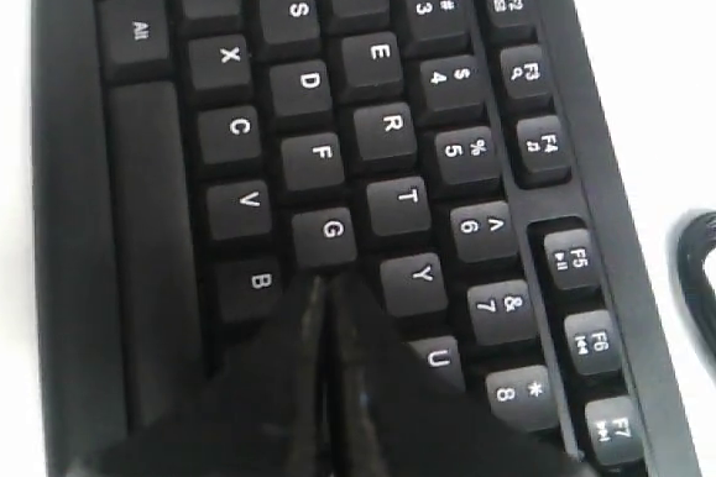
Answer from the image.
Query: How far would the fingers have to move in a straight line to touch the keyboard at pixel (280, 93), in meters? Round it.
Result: ~0.06 meters
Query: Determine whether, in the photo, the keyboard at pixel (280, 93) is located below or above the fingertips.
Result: above
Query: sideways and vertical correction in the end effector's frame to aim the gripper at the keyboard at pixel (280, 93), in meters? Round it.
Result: left by 0.01 meters / up by 0.04 meters
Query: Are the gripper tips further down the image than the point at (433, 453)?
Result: no
